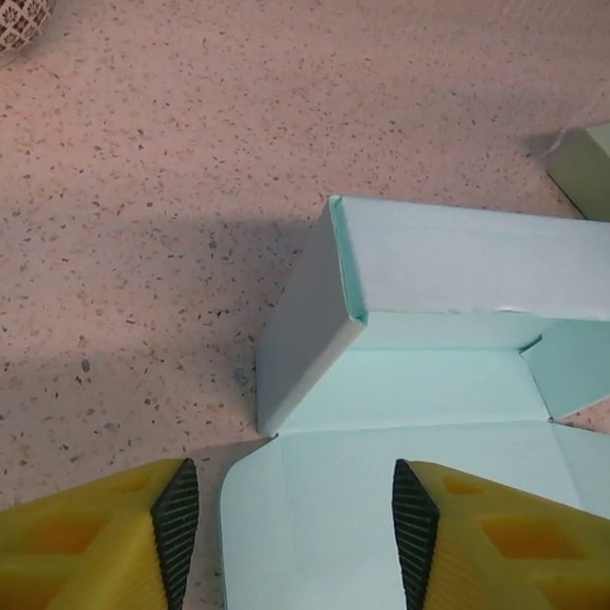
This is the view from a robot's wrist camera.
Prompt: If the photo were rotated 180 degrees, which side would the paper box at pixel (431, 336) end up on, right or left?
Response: Left

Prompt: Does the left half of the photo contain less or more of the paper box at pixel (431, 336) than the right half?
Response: Less

